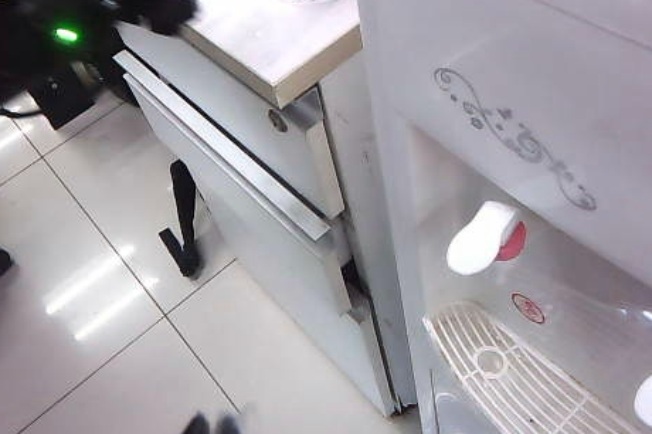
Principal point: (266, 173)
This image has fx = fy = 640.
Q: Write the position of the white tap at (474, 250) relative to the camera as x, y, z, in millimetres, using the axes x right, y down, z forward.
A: (95, 35, 293)
